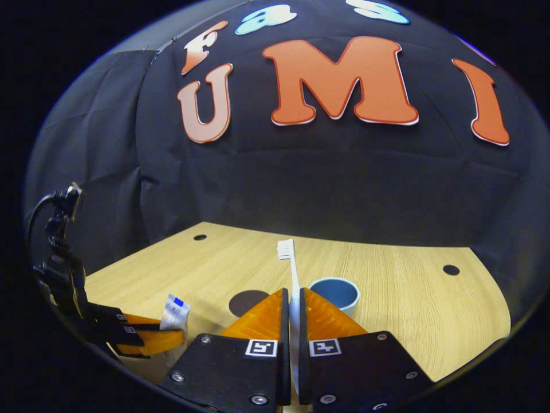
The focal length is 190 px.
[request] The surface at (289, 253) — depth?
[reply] About 6.8 in.
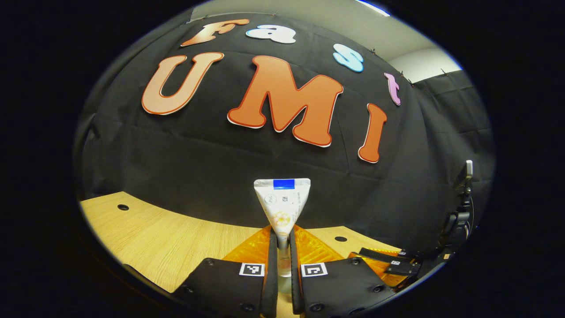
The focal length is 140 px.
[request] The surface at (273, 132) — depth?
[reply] About 17.9 in.
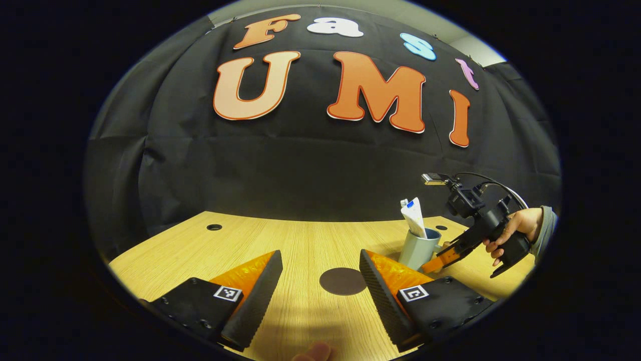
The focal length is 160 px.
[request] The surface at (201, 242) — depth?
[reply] About 12.3 in.
